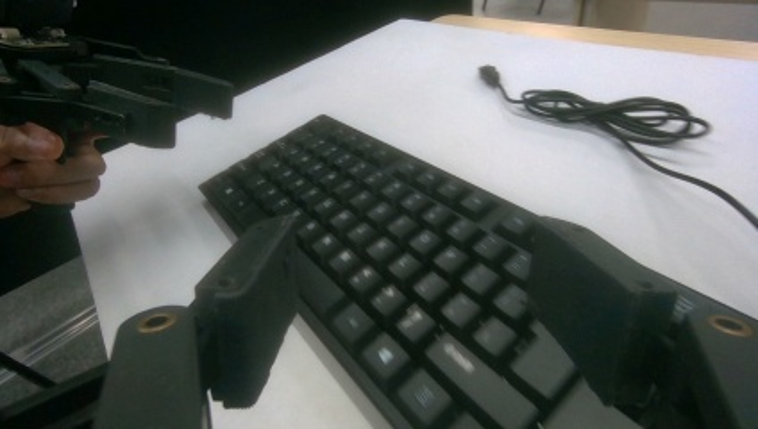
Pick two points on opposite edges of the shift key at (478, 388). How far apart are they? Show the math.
Actual size ~ 1.4 cm
Edges: (469, 399), (493, 372)
Size in the image = sqrt((493 - 469)**2 + (399 - 372)**2) = 36 px
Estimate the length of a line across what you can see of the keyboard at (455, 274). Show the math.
Actual size ~ 12.3 cm
Edges: (343, 365), (531, 214)
Size in the image = sqrt((531 - 343)**2 + (365 - 214)**2) = 241 px
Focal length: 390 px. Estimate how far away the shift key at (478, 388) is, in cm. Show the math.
Distance from the camera = focal length * actual size / size in the image = 390 * 1.4 / 36 = 15.2 cm
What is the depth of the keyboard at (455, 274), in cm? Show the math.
Distance from the camera = focal length * actual size / size in the image = 390 * 12.3 / 241 = 19.9 cm
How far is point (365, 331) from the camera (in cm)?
17.8
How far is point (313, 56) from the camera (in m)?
0.609
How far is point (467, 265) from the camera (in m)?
0.193
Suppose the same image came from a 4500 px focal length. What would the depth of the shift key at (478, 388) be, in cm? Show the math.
Distance from the camera = focal length * actual size / size in the image = 4500 * 1.4 / 36 = 175.0 cm
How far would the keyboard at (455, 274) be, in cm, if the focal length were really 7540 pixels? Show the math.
Distance from the camera = focal length * actual size / size in the image = 7540 * 12.3 / 241 = 384.8 cm
